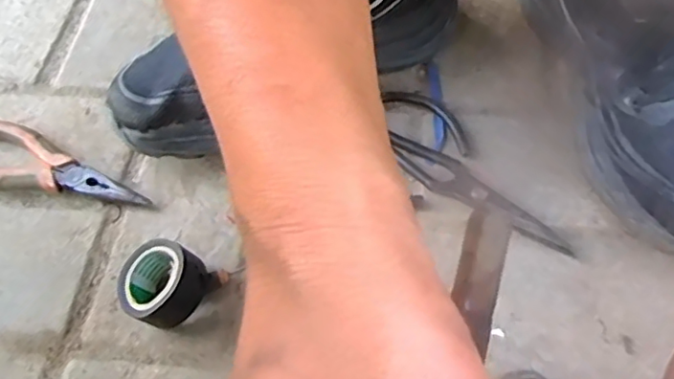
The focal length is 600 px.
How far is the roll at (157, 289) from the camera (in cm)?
35.9
